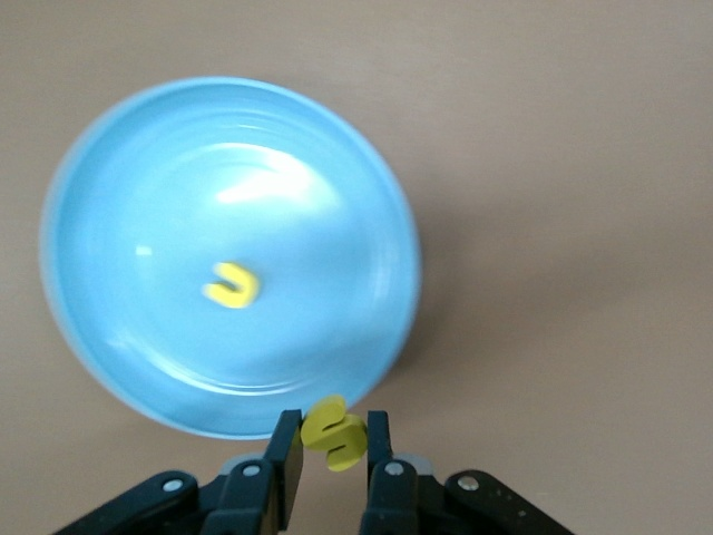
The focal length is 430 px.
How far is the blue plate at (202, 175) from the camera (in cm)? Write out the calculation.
Actual size ≈ 19.7 cm
Opposite edges: (57, 320), (399, 189)
Apparent size = sqrt((399 - 57)^2 + (320 - 189)^2) = 366 px
Depth = focal length * actual size / apparent size = 430 * 19.7 / 366 = 23.1 cm
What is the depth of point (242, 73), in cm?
23.0
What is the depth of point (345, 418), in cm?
15.5
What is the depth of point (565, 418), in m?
0.275
